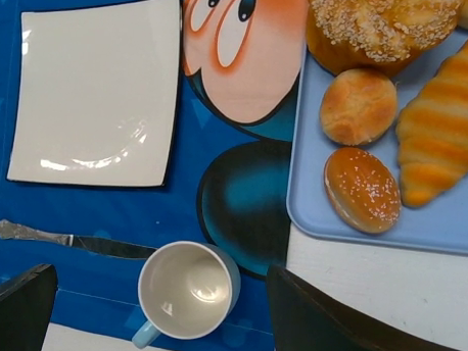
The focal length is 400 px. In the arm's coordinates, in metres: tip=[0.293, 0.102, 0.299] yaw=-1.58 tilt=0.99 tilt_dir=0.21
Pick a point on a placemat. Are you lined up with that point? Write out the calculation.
Placemat: at (221, 197)
Where the gripper would land, going straight down: (258, 263)
Offset right in the image ≈ -0.040 m
Offset up in the image ≈ 0.070 m
Image right, in the arm's axes = (cos(yaw), sin(yaw)) = (cos(-1.58), sin(-1.58)) = (-0.009, -1.000)
Image up, in the arm's axes = (-sin(yaw), cos(yaw)) = (1.000, -0.009)
Move = offset right × image right + offset up × image up = -0.040 × (-0.009, -1.000) + 0.070 × (1.000, -0.009) = (0.070, 0.039) m
Target = tip + move = (0.293, 0.102) + (0.070, 0.039) = (0.363, 0.141) m
Length of the move = √(0.070² + 0.039²) = 0.080 m
Lined up (within 0.02 m)? 0.080 ≥ 0.02, so no
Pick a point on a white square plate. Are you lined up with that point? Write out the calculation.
White square plate: at (100, 78)
Where the gripper would land, going straight down: (258, 263)
Offset right in the image ≈ -0.178 m
Offset up in the image ≈ 0.214 m
Image right, in the arm's axes = (cos(yaw), sin(yaw)) = (cos(-1.58), sin(-1.58)) = (-0.009, -1.000)
Image up, in the arm's axes = (-sin(yaw), cos(yaw)) = (1.000, -0.009)
Move = offset right × image right + offset up × image up = -0.178 × (-0.009, -1.000) + 0.214 × (1.000, -0.009) = (0.216, 0.176) m
Target = tip + move = (0.293, 0.102) + (0.216, 0.176) = (0.509, 0.278) m
Length of the move = √(0.216² + 0.176²) = 0.279 m
Lined up (within 0.02 m)? 0.279 ≥ 0.02, so no
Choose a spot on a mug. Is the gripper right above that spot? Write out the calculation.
Mug: at (189, 282)
Where the gripper would land, going straight down: (258, 263)
Offset right in the image ≈ -0.070 m
Offset up in the image ≈ -0.021 m
Image right, in the arm's axes = (cos(yaw), sin(yaw)) = (cos(-1.58), sin(-1.58)) = (-0.009, -1.000)
Image up, in the arm's axes = (-sin(yaw), cos(yaw)) = (1.000, -0.009)
Move = offset right × image right + offset up × image up = -0.070 × (-0.009, -1.000) + (-0.021) × (1.000, -0.009) = (-0.020, 0.070) m
Target = tip + move = (0.293, 0.102) + (-0.020, 0.070) = (0.273, 0.172) m
Length of the move = √((-0.020)² + 0.070²) = 0.073 m
Lined up (within 0.02 m)? 0.073 ≥ 0.02, so no
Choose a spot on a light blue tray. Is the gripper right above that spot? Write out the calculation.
Light blue tray: at (461, 222)
Where the gripper would land, going straight down: (258, 263)
Offset right in the image ≈ 0.183 m
Offset up in the image ≈ 0.038 m
Image right, in the arm's axes = (cos(yaw), sin(yaw)) = (cos(-1.58), sin(-1.58)) = (-0.009, -1.000)
Image up, in the arm's axes = (-sin(yaw), cos(yaw)) = (1.000, -0.009)
Move = offset right × image right + offset up × image up = 0.183 × (-0.009, -1.000) + 0.038 × (1.000, -0.009) = (0.036, -0.183) m
Target = tip + move = (0.293, 0.102) + (0.036, -0.183) = (0.329, -0.081) m
Length of the move = √(0.036² + (-0.183)²) = 0.187 m
Lined up (within 0.02 m)? 0.187 ≥ 0.02, so no
